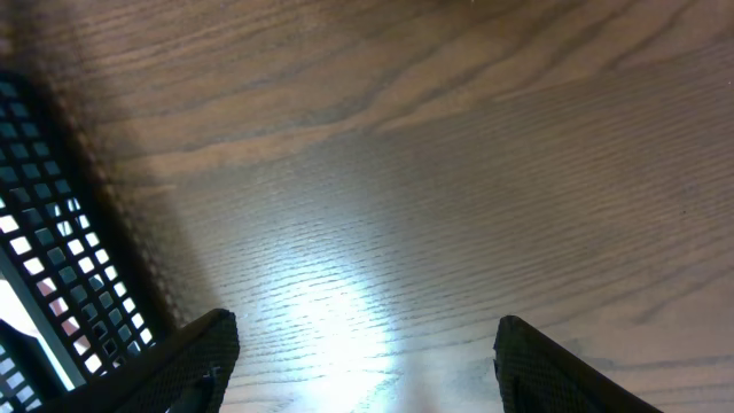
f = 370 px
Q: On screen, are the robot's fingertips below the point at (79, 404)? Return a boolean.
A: False.
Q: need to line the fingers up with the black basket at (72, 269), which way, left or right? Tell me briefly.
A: My answer: left.
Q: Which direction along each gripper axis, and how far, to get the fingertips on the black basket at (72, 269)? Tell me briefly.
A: Go 17.0 centimetres left, 5.2 centimetres down and 10.7 centimetres forward.
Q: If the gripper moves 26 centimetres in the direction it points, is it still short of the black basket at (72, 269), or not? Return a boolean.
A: False
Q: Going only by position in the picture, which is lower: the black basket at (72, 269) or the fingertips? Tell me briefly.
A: In the picture, the fingertips appear lower than the black basket at (72, 269).
